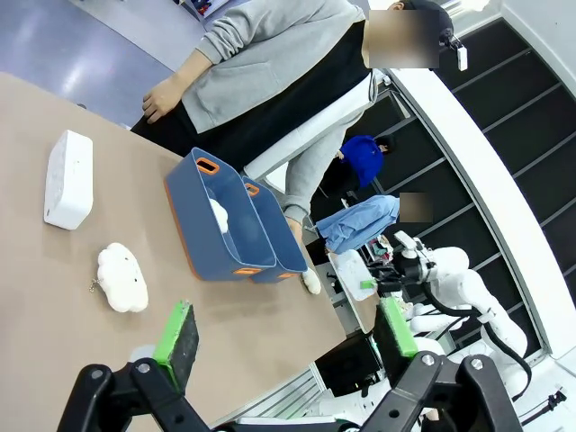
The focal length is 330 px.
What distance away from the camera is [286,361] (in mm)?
717

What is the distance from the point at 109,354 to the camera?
0.352 meters

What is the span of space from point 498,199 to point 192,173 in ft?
11.954

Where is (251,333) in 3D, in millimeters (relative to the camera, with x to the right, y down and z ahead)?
(-76, 237, 659)

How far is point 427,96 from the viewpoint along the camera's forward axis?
3.734 meters

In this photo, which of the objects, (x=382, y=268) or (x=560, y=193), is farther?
(x=560, y=193)

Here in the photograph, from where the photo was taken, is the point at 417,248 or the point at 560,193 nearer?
the point at 417,248

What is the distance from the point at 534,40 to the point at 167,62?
463.9cm

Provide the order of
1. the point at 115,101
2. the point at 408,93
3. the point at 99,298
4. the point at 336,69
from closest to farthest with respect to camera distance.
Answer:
the point at 99,298
the point at 336,69
the point at 115,101
the point at 408,93

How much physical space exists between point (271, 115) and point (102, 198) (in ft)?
1.868

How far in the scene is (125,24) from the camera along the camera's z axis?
2672 mm

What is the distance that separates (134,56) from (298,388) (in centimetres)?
324.8

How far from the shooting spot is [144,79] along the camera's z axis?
2708 mm

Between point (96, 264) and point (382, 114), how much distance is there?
429.7cm

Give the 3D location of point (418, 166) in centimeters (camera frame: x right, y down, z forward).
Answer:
(166.3, -69.5, 388.0)

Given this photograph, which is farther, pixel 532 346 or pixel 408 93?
pixel 408 93

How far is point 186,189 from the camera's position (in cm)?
63.5

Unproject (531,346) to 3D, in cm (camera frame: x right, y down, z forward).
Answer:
(280.8, 145.3, 281.2)

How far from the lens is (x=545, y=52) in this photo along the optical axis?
280.8cm

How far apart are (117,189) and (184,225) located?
0.509 ft

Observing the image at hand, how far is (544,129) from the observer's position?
9.726 ft

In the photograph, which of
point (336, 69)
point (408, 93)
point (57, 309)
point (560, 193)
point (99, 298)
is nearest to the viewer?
point (57, 309)

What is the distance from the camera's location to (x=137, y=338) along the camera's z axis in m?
0.406
